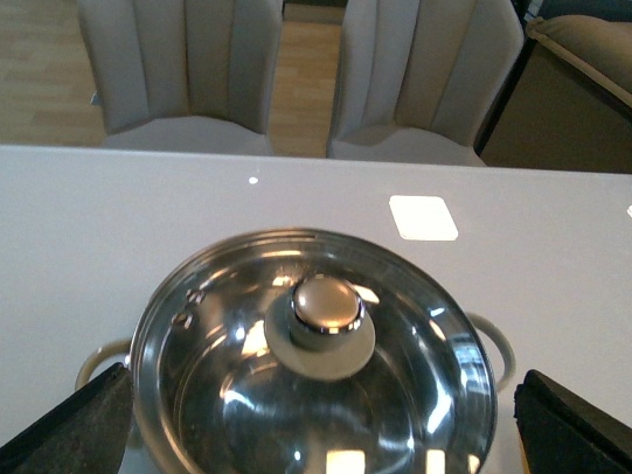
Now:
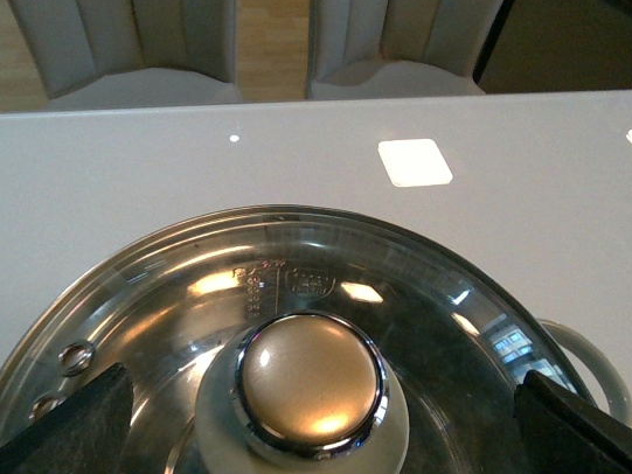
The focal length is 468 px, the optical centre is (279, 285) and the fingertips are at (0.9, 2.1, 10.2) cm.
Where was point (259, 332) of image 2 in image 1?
[300, 282]
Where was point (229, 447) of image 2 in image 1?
[281, 339]
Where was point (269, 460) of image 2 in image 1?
[301, 343]
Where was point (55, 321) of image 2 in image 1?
[177, 278]
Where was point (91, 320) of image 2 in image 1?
[198, 281]
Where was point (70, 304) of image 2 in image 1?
[185, 271]
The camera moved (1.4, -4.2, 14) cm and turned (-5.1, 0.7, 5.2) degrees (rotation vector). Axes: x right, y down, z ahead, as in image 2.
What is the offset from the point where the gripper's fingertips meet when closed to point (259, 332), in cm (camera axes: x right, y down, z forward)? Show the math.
Match in image 1: (300, 282)
Lens distortion: small
Without the rotation = (300, 282) rotated by (5.1, -0.7, -5.2) degrees = (292, 239)
Shift in y = 239 − 332 = -93 px
Pixels from centre = 239 − 285 = -46 px
Depth = (focal length × move down − pixels from centre × move ahead) / shift = (468 × (-4.2) − (-46) × 14) / (-93) = (-1965.6 − (-644)) / (-93) = -1321.6 / (-93) = 14.2 cm
Right of the camera = (x − centre x) × depth / focal length = (259 − 279) × 14.2 / 468 = -0.6 cm
Down from the camera = (y − centre y) × depth / focal length = (332 − 285) × 14.2 / 468 = 1.4 cm
Offset = (right, down, depth) − fingertips = (-0.6, 1.4, 14.2) − (0.9, 2.1, 10.2) = (-1.5, -0.7, 4.0) cm
Between the fingers? no
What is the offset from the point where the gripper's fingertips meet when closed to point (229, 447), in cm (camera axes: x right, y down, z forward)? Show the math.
Match in image 1: (281, 339)
Lens distortion: small
Without the rotation = (281, 339) rotated by (5.1, -0.7, -5.2) degrees = (278, 297)
Shift in y = 297 − 447 = -150 px
Pixels from centre = 297 − 285 = 12 px
Depth = (focal length × move down − pixels from centre × move ahead) / shift = (468 × (-4.2) − 12 × 14) / (-150) = (-1965.6 − 168) / (-150) = -2133.6 / (-150) = 14.2 cm
Right of the camera = (x − centre x) × depth / focal length = (229 − 279) × 14.2 / 468 = -1.5 cm
Down from the camera = (y − centre y) × depth / focal length = (447 − 285) × 14.2 / 468 = 4.9 cm
Offset = (right, down, depth) − fingertips = (-1.5, 4.9, 14.2) − (0.9, 2.1, 10.2) = (-2.4, 2.8, 4.0) cm
Between the fingers? no
